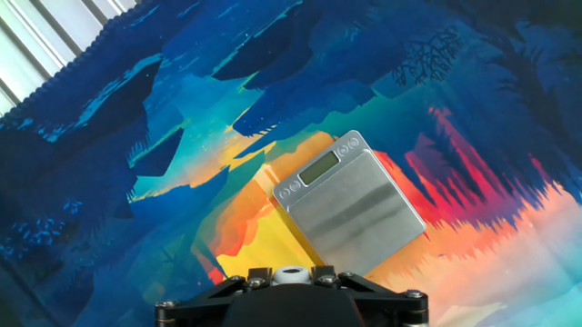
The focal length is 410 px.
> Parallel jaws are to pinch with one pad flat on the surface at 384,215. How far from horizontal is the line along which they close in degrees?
About 89°.
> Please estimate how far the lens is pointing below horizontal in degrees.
About 87°.
